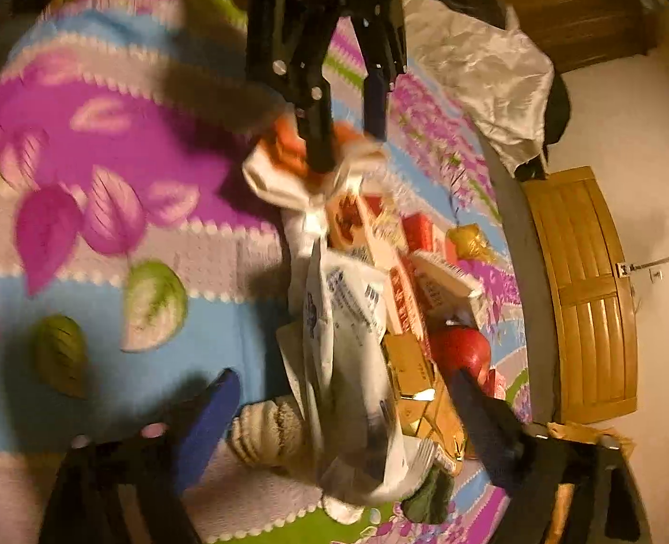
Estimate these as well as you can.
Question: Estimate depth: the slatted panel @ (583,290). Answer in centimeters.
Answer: about 115.5 cm

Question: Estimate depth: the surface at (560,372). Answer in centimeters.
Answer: about 115.4 cm

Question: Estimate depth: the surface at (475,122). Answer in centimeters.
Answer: about 109.7 cm

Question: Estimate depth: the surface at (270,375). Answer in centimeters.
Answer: about 16.6 cm

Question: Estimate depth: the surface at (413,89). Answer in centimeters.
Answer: about 54.7 cm

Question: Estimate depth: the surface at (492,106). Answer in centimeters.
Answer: about 110.3 cm

